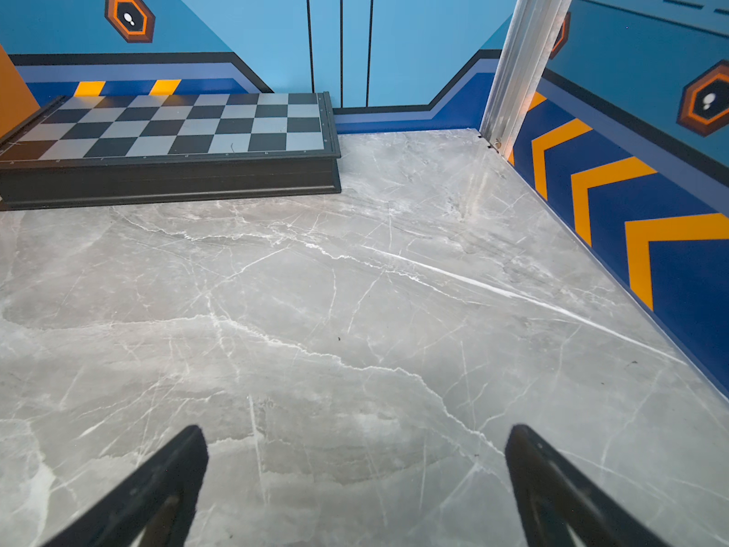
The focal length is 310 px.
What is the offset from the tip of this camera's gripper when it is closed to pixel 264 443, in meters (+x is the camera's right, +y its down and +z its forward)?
(-0.052, 0.035, 0.067)

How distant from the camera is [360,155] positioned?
1.189 ft

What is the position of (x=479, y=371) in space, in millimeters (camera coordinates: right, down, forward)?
(72, 57, 196)

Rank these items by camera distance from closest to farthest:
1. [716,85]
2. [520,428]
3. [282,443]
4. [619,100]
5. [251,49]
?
[520,428] < [282,443] < [716,85] < [619,100] < [251,49]

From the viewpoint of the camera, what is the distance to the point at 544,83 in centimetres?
38.6

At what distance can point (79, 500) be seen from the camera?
14.2 cm

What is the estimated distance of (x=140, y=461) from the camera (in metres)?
0.15

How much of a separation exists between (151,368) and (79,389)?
0.04m

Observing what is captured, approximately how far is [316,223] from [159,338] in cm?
14.7

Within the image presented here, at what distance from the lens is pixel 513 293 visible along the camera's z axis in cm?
23.9

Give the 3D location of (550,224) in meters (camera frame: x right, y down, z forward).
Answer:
(0.176, -0.044, 0.296)

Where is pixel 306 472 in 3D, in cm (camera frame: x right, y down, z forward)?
(-2.9, 9.3, 15.5)

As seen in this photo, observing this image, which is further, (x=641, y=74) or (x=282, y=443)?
(x=641, y=74)

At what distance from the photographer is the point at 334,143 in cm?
29.7

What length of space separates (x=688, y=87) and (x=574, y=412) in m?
0.26

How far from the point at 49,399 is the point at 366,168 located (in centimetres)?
30.7

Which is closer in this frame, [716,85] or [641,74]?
[716,85]

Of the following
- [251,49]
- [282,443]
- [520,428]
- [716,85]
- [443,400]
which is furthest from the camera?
[251,49]

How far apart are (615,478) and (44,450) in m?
0.29

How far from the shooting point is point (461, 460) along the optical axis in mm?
164

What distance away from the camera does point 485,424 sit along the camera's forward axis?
0.578ft

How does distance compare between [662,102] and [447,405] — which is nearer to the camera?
[447,405]

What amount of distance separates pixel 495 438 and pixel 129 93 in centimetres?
49.2

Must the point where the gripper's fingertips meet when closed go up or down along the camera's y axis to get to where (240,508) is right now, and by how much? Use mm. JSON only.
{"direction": "down", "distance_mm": 54}

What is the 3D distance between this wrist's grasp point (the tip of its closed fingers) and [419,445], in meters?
0.09

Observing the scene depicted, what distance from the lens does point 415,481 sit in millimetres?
157

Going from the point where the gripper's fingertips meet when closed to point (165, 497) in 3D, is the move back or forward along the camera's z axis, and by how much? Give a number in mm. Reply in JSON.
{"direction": "back", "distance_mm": 19}
